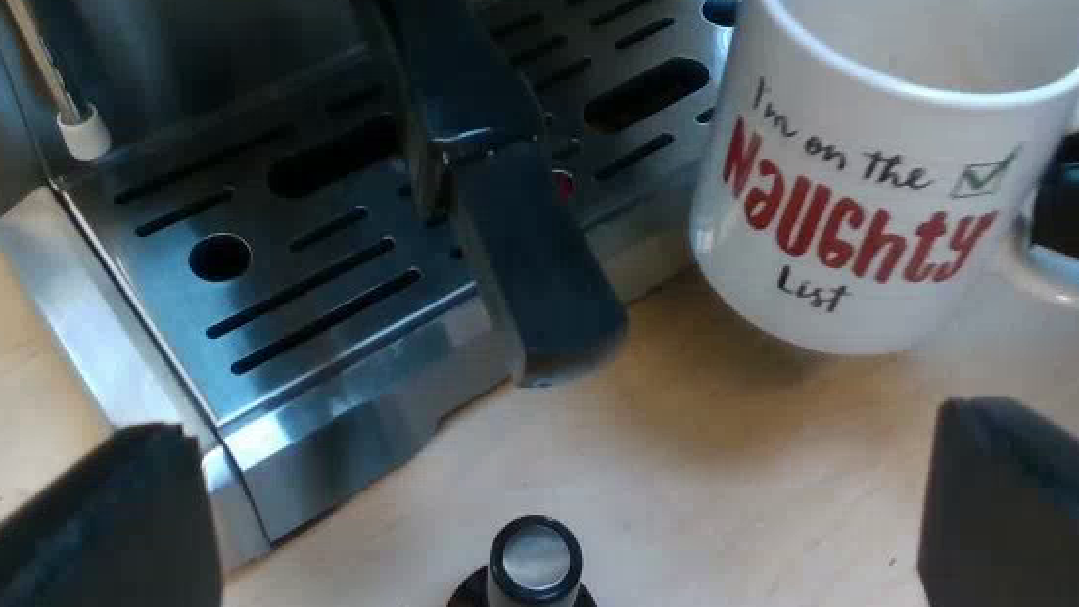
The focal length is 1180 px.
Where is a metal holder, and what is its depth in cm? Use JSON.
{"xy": [482, 147], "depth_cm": 22.7}
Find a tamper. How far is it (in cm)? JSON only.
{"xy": [525, 598], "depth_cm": 30.5}
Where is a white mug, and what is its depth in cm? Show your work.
Pixel: (893, 128)
Edges: (735, 35), (1024, 200)
Span in pixels = sqrt((1024 - 735)^2 + (200 - 35)^2) = 333 px
True span ≈ 8.4 cm
Distance from the camera = focal length * true span / span in pixels = 1180 * 8.4 / 333 = 29.8 cm
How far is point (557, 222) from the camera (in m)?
0.220
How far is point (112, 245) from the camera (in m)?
0.376
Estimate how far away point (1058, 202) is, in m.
0.304
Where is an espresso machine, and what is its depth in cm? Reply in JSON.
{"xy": [149, 30], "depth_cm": 36.1}
